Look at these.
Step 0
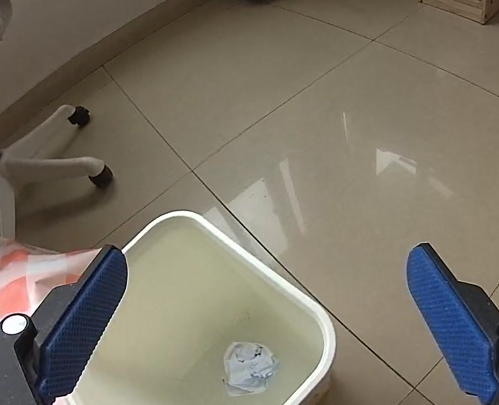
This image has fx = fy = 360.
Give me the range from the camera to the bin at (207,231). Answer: about 341 mm
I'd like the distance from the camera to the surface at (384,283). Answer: about 524 mm
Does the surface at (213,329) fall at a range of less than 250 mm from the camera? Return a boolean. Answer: false
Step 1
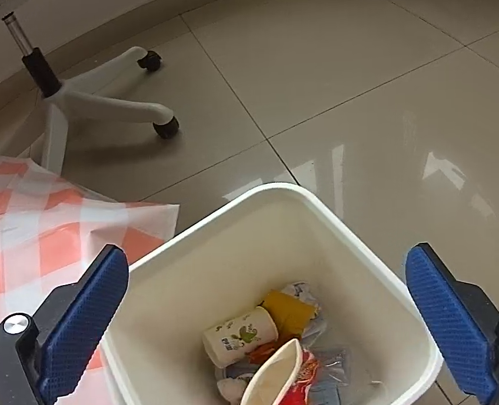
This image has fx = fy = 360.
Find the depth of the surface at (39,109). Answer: about 742 mm
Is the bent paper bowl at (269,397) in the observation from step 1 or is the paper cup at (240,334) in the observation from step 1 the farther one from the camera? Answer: the paper cup
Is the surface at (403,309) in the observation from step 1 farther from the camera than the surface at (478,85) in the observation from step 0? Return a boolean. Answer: false
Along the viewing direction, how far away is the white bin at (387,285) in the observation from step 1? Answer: about 252 mm
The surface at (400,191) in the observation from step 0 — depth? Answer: about 604 mm
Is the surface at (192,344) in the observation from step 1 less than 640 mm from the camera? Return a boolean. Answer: true
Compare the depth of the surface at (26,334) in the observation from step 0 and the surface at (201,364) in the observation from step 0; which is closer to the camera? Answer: the surface at (26,334) in the observation from step 0
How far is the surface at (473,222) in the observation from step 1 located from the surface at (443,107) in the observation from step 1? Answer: about 280 mm
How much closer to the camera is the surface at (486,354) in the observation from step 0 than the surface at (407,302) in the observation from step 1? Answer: 175 mm
